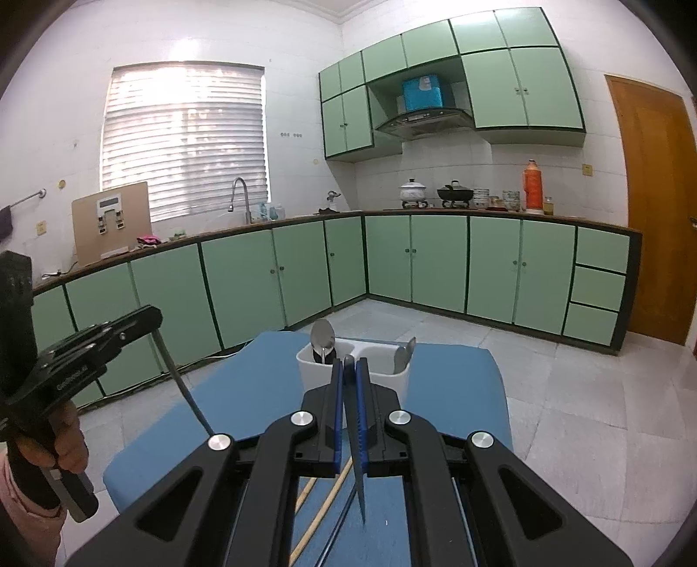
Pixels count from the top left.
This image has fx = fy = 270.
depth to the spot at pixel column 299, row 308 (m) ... 1.9
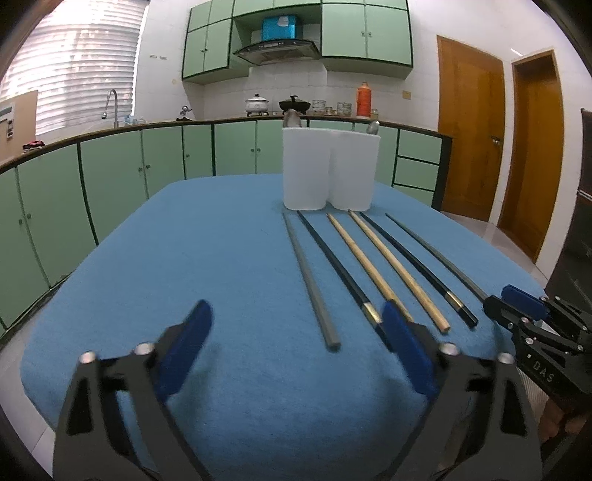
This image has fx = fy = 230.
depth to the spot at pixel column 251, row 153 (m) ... 1.9
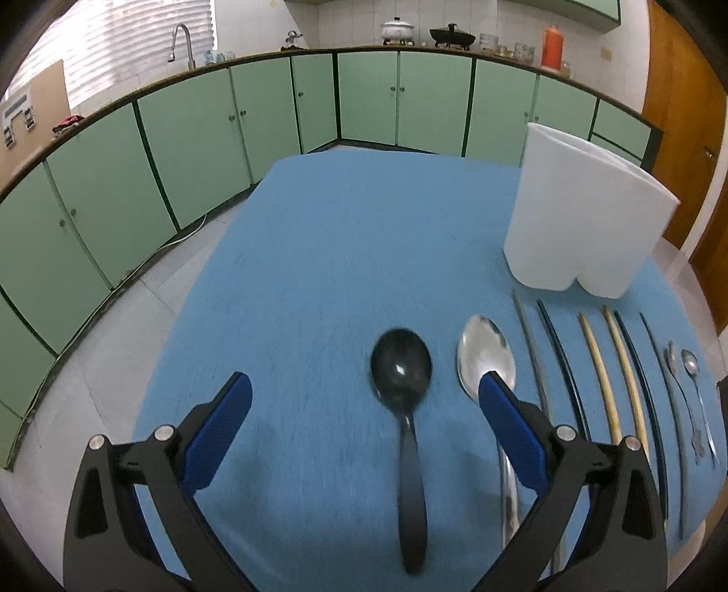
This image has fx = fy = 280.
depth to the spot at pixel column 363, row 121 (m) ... 1.7
